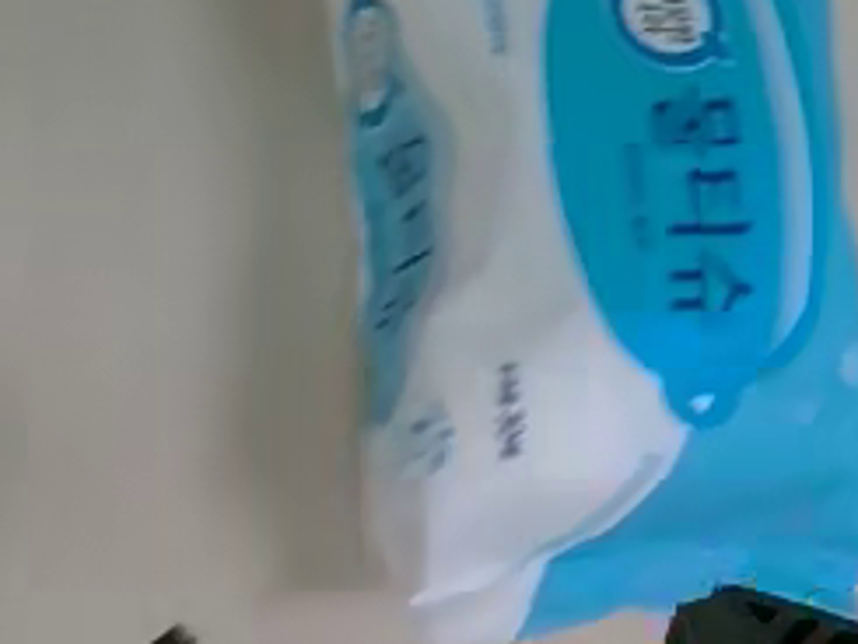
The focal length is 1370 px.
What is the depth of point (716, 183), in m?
0.20
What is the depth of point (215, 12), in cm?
24.3
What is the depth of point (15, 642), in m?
0.23
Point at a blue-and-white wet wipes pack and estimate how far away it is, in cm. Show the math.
Location: (621, 393)
Endpoints: (361, 230), (839, 188)
Size in the image = √((839 - 361)² + (230 - 188)²) = 480 px
Actual size ≈ 7.3 cm
Distance = focal length · actual size / size in the image = 1370 · 7.3 / 480 = 20.8 cm
